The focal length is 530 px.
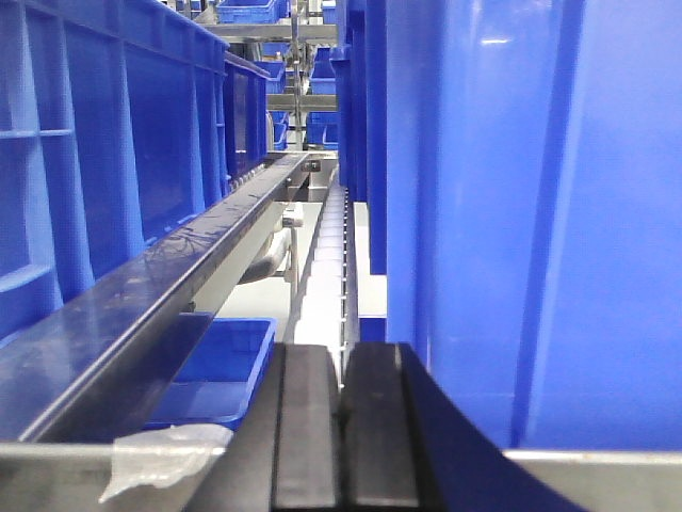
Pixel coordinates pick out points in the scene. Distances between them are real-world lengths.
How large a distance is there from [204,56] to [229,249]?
0.203 m

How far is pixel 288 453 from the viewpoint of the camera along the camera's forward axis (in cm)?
7.6

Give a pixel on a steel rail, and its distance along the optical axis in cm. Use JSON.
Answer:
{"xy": [160, 288], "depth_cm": 25.5}

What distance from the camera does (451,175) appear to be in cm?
16.4

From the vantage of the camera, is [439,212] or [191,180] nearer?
[439,212]

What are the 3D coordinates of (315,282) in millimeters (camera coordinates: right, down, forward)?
(-16, 29, 348)

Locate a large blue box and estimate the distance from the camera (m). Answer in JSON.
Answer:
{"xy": [510, 212], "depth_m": 0.167}

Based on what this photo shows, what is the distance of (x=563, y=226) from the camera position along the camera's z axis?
164mm

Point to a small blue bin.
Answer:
(220, 367)

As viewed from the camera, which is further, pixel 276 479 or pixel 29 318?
pixel 29 318

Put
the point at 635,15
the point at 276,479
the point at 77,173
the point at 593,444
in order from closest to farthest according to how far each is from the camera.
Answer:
1. the point at 276,479
2. the point at 635,15
3. the point at 593,444
4. the point at 77,173

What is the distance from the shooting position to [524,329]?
0.181m

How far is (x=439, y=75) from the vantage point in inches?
6.30

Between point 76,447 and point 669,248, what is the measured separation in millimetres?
192

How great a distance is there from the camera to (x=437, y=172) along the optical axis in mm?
167

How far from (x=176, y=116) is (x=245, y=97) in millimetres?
396

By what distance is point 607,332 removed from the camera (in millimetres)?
177

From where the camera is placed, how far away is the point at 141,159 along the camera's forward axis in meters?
0.337

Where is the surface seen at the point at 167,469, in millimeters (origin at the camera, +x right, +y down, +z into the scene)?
(-52, 70, 159)

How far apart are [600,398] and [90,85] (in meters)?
0.265
